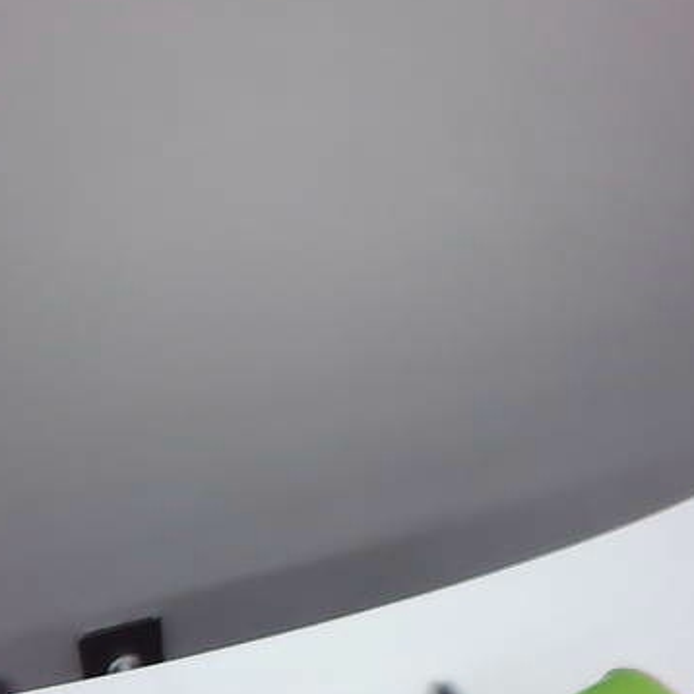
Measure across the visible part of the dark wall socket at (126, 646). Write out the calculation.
Real span: about 9.0 cm
Endpoints: (79, 657), (164, 638)
Span in the image = sqrt((164 - 79)^2 + (657 - 638)^2) = 87 px
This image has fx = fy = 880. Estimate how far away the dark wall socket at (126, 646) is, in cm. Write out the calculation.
Distance from the camera = focal length * real span / span in the image = 880 * 9.0 / 87 = 91.0 cm
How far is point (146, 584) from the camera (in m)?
0.922
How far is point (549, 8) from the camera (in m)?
0.793
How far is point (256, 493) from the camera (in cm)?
92.0
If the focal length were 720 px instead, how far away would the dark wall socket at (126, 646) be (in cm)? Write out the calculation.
Distance from the camera = focal length * real span / span in the image = 720 * 9.0 / 87 = 74.5 cm
